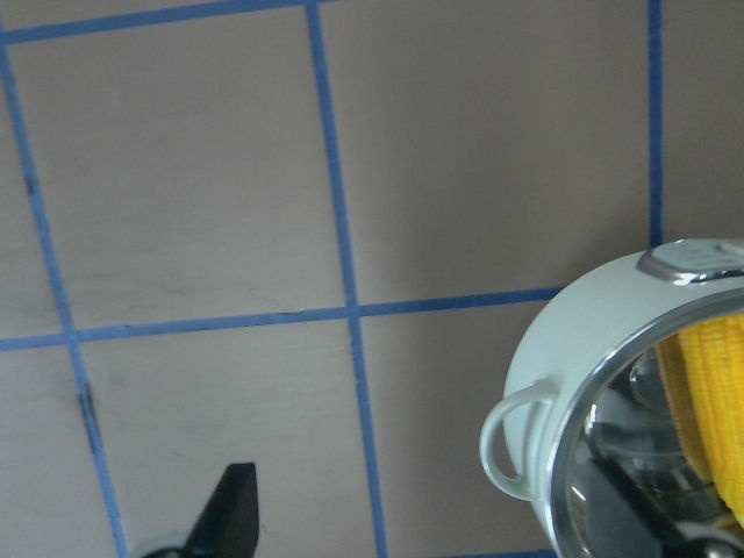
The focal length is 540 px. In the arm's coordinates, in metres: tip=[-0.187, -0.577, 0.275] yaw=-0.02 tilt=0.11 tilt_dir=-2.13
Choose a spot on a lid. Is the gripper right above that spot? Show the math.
Lid: at (646, 464)
Spot straight below the gripper: (409, 287)
Gap right in the picture ~ 0.174 m
Gap up in the picture ~ -0.125 m
Picture right, in the arm's axes = (cos(yaw), sin(yaw)) = (cos(-0.02), sin(-0.02)) = (1.000, -0.020)
Picture up, in the arm's axes = (-sin(yaw), cos(yaw)) = (0.020, 1.000)
Move = gap right * picture right + gap up * picture up = 0.174 * (1.000, -0.020) + (-0.125) * (0.020, 1.000) = (0.171, -0.128) m
Target = tip + move = (-0.187, -0.577) + (0.171, -0.128) = (-0.016, -0.705) m
Length of the move = sqrt(0.171**2 + (-0.128)**2) = 0.214 m
Lined up (within 0.02 m)? 0.214 >= 0.02, so no
